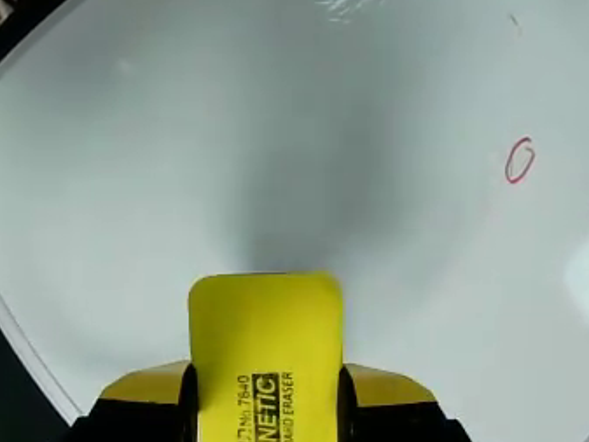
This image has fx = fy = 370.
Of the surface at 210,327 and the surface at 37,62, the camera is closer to the surface at 210,327.
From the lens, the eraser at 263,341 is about 9.8 centimeters away.
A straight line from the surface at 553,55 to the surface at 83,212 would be 37.4 centimeters long.
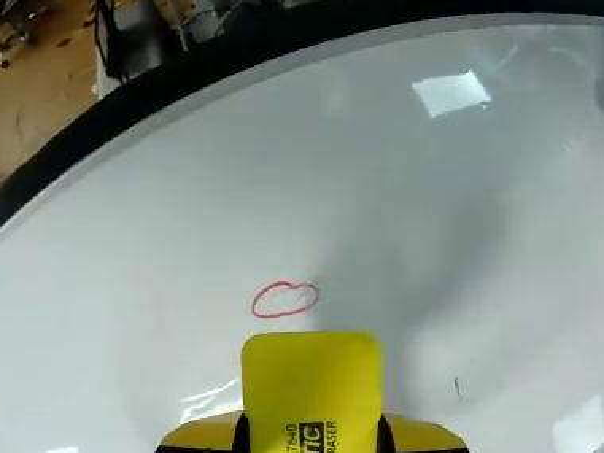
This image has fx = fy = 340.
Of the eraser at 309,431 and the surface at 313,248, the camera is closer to the eraser at 309,431.
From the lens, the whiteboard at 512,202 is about 18.1 centimeters away.
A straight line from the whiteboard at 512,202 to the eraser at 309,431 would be 17.9 centimeters long.
